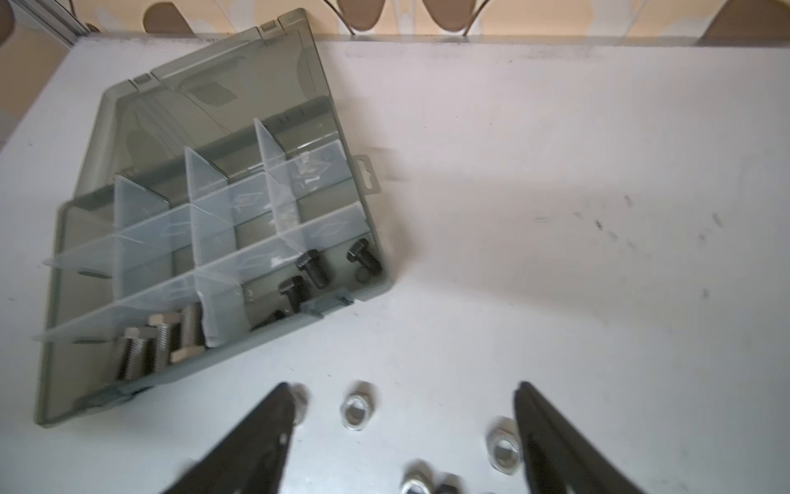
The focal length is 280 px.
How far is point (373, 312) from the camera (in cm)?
26.2
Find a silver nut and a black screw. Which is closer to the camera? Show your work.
Silver nut: at (358, 407), depth ~ 23.9 cm
Black screw: at (308, 263), depth ~ 26.7 cm
Compare the depths: 23.9 < 26.7
Closer: silver nut
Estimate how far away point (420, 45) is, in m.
0.365
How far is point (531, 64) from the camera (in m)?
0.333
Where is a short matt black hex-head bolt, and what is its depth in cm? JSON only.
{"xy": [292, 287], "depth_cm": 26.0}
